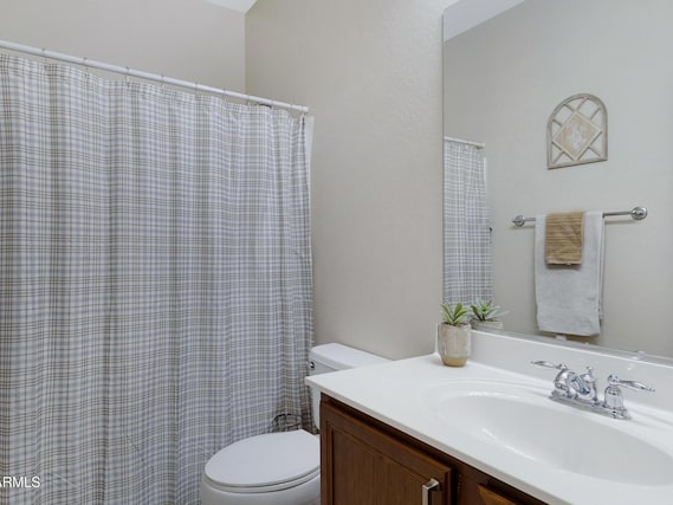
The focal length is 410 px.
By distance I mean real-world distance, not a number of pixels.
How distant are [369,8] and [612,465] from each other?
172 centimetres

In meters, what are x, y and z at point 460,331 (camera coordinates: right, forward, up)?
(0.38, 1.26, -0.24)

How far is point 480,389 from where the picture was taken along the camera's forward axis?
1.09m

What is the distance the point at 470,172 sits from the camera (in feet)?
4.45

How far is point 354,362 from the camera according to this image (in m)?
1.61

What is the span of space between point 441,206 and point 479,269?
25 centimetres

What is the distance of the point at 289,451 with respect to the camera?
60.1 inches

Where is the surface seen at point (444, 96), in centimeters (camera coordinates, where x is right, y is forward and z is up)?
(37, 139, 53)

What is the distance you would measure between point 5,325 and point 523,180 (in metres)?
1.75

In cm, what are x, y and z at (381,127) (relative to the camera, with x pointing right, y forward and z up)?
(18, 164, 50)

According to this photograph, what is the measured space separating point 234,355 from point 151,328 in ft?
1.25

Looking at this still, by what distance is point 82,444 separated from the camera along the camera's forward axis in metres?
1.52

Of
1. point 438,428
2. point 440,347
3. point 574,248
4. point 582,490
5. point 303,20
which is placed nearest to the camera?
point 582,490

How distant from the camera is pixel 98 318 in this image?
1.53 metres

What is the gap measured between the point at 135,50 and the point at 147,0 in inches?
12.3

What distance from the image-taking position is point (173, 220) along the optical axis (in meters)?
1.67

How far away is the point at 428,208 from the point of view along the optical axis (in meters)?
1.45

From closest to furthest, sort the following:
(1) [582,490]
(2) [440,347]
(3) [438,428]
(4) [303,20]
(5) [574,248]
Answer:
(1) [582,490]
(3) [438,428]
(5) [574,248]
(2) [440,347]
(4) [303,20]

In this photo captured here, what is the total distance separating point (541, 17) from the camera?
116 centimetres

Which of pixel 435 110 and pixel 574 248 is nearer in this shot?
pixel 574 248

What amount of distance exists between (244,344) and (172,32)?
189cm

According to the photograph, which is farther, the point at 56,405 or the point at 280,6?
the point at 280,6

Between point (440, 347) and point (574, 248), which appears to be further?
point (440, 347)
